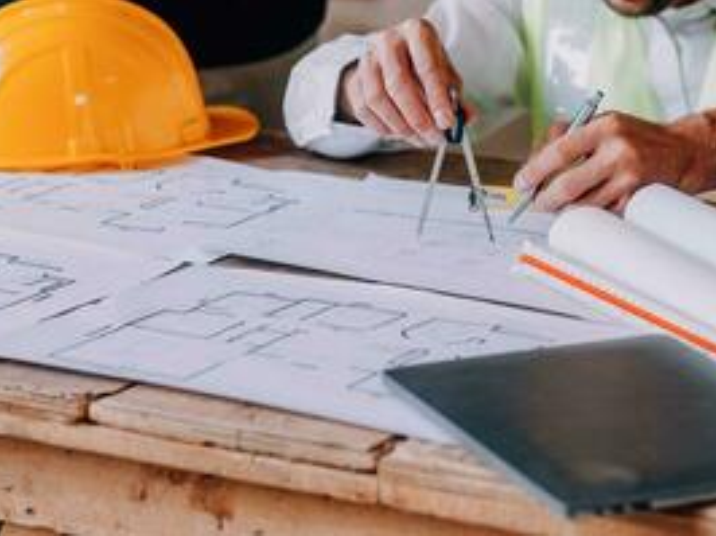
**Question:** Please tell me how long the pen held in hand at x=571, y=127 is.
[a] 0.26 m
[b] 0.14 m
[c] 0.07 m
**Answer:** b

**Question:** Camera-to-drafting compass at x=469, y=168 range?
[a] 0.82 m
[b] 2.61 m
[c] 1.46 m
[d] 4.66 m
**Answer:** b

**Question:** The pen held in hand at x=571, y=127 or the dark gray tablet at x=628, y=424: which one is nearer the camera?
[a] the pen held in hand
[b] the dark gray tablet
**Answer:** b

**Question:** The drafting compass at x=469, y=168 less wide than 0.09 m?
[a] Yes
[b] No
**Answer:** a

